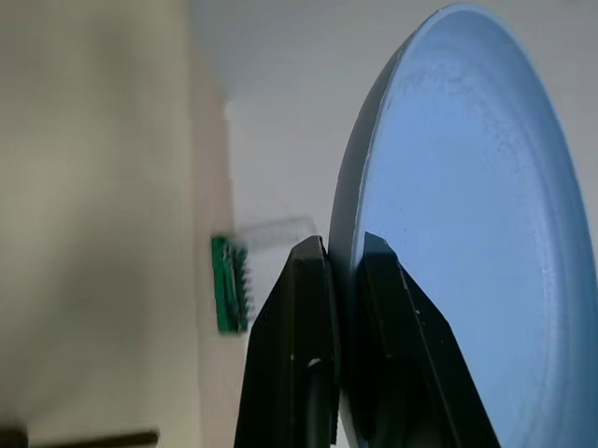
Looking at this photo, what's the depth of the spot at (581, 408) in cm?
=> 17.5 cm or so.
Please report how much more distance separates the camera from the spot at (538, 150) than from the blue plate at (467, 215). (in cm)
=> It's 3.6 cm farther away.
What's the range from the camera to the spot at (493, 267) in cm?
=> About 17.1 cm.
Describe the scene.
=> A black gripper holds a light blue, round, plate-like object by its edge. Behind it, out of focus, are a pale surface and a small green and white item. A dark object shows at the bottom left.
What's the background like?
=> Blurry pale surfaces, beige and greyish white
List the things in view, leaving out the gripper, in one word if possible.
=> plate
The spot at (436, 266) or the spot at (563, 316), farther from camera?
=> The spot at (563, 316), by depth.
